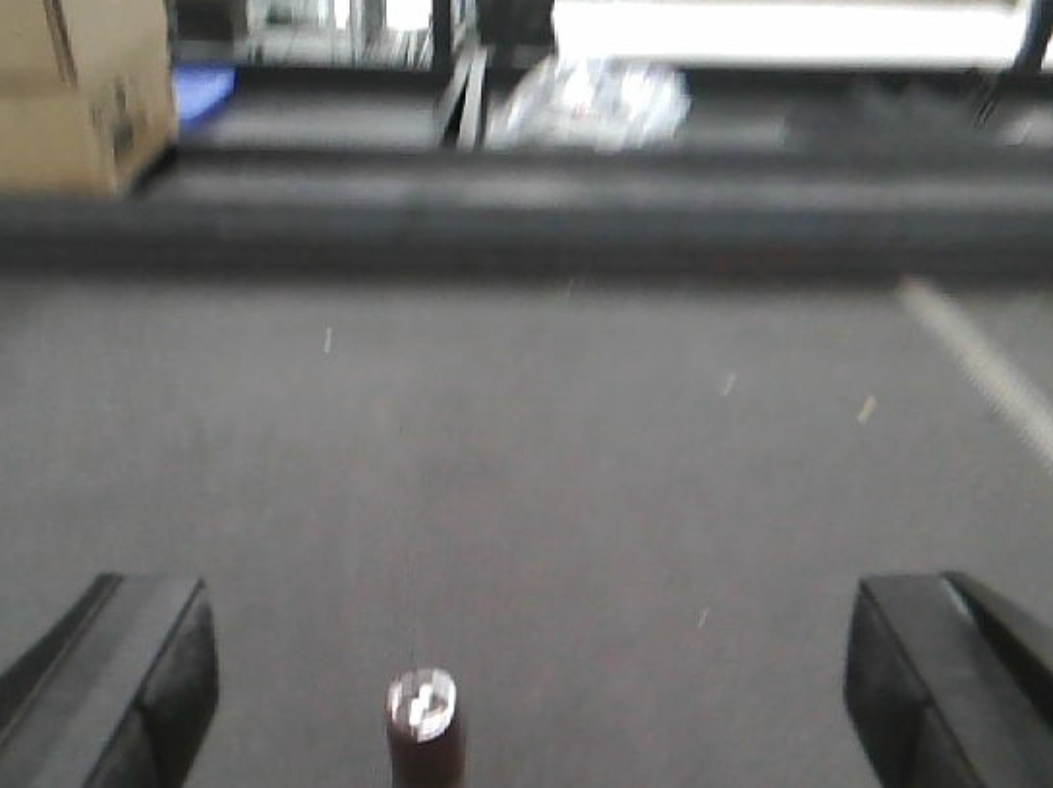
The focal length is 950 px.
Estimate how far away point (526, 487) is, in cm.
61.6
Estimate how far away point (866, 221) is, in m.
0.872
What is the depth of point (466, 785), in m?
0.430
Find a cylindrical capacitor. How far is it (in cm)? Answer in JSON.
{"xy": [422, 711], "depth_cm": 41.9}
